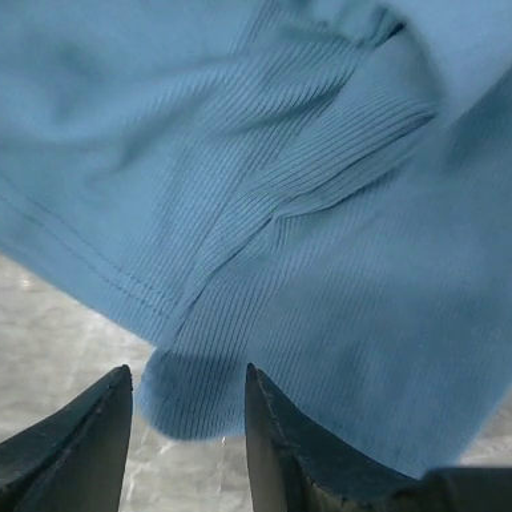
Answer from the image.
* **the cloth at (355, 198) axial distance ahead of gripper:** 0.04 meters
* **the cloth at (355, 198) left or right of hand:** Right
